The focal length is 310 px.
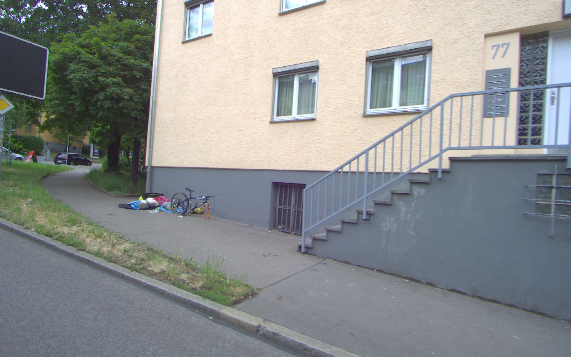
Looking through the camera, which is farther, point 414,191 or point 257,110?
point 257,110

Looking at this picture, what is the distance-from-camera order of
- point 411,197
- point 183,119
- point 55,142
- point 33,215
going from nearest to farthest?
point 411,197, point 33,215, point 183,119, point 55,142

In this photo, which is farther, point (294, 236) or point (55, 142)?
point (55, 142)

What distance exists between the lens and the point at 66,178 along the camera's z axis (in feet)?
57.3

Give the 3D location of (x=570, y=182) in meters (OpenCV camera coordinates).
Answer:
(3.77, 0.06, 4.07)

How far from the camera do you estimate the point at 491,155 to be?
17.7 feet

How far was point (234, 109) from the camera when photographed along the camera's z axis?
8795 mm

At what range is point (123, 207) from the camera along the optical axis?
8.80m

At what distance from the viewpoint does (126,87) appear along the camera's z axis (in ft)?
35.3

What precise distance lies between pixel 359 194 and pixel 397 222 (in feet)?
2.60

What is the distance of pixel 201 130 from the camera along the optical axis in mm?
9390

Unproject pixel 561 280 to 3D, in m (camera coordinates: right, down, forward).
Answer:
(3.63, 1.30, 4.01)

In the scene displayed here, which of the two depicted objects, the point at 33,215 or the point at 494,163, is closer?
the point at 494,163

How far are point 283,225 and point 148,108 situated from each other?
26.7ft

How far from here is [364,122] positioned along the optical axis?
677 cm

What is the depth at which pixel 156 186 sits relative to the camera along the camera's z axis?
1035cm

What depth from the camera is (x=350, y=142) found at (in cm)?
692

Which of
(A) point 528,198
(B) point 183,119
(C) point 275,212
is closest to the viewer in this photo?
(A) point 528,198

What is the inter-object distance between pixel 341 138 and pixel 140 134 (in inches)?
319

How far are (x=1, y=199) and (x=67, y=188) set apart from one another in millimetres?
5441

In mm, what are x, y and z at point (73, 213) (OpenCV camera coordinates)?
(-4987, 790, 7154)

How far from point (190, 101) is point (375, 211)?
6965 millimetres

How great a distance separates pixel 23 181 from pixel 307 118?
11.8m
